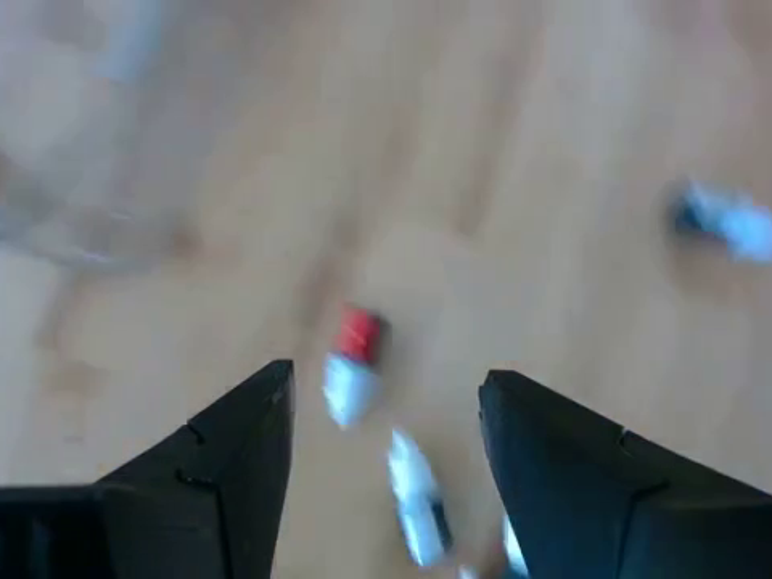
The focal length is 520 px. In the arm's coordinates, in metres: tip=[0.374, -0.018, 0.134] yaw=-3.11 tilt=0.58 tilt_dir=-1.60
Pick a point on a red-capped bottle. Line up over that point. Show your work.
Red-capped bottle: pixel (353, 365)
Going straight down, the gripper lands at: (360, 400)
Error right in the picture ≈ -0.004 m
Error up in the picture ≈ 0.014 m
Picture right, in the arm's axes = (cos(yaw), sin(yaw)) = (cos(-3.11), sin(-3.11)) = (-1.000, -0.032)
Picture up, in the arm's axes = (-sin(yaw), cos(yaw)) = (0.032, -1.000)
Move = error right * picture right + error up * picture up = -0.004 * (-1.000, -0.032) + 0.014 * (0.032, -1.000) = (0.004, -0.014) m
Target = tip + move = (0.374, -0.018) + (0.004, -0.014) = (0.378, -0.032) m
Length of the move = sqrt(0.004^2 + (-0.014)^2) = 0.015 m
Already lined up (within 0.02 m)? 0.015 < 0.02, so yes
